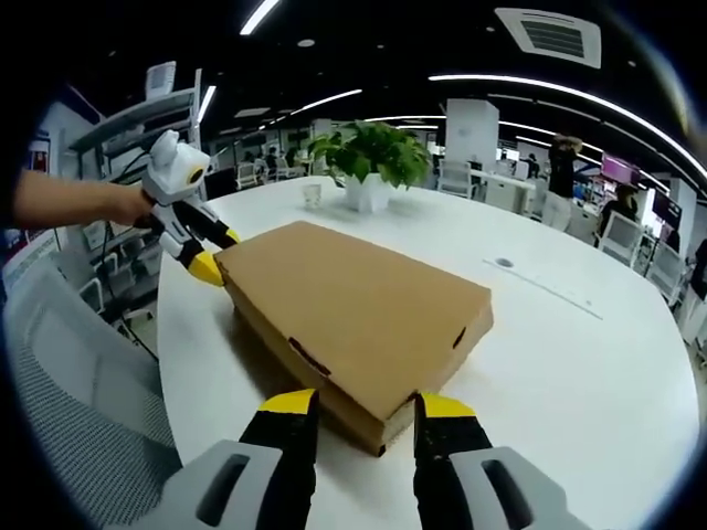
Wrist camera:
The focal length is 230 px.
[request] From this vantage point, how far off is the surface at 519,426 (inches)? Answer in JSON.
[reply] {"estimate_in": 6.1}
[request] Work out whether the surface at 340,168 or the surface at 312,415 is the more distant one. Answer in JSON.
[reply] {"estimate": "surface at 340,168"}
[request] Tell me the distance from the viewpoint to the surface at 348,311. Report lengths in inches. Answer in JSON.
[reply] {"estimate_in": 6.5}
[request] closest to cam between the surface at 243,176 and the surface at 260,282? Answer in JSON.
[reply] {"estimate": "surface at 260,282"}
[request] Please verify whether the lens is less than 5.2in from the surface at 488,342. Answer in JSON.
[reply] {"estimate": false}
